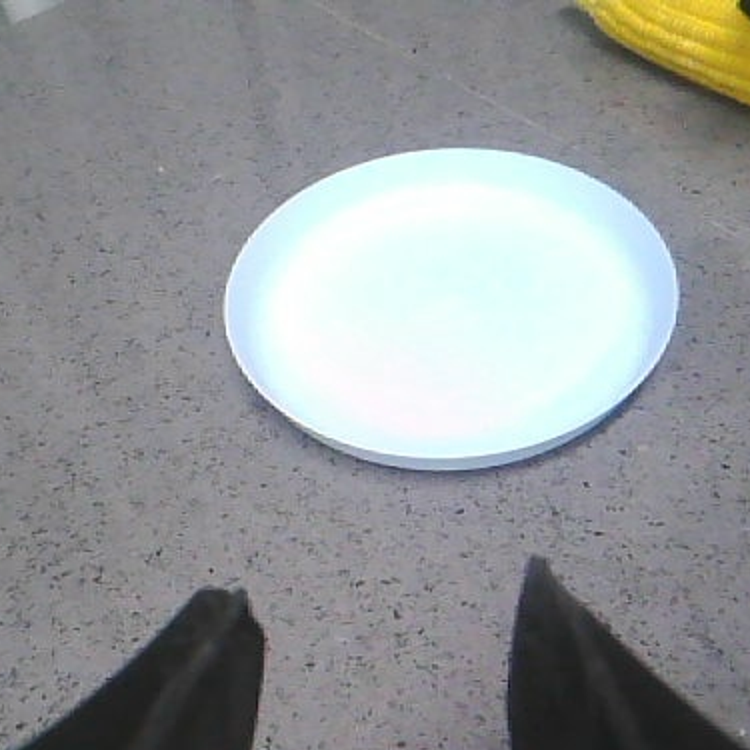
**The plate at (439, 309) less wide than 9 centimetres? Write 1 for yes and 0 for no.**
0

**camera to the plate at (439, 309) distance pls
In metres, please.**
From where the picture was taken, the plate at (439, 309) is about 0.416 metres away.

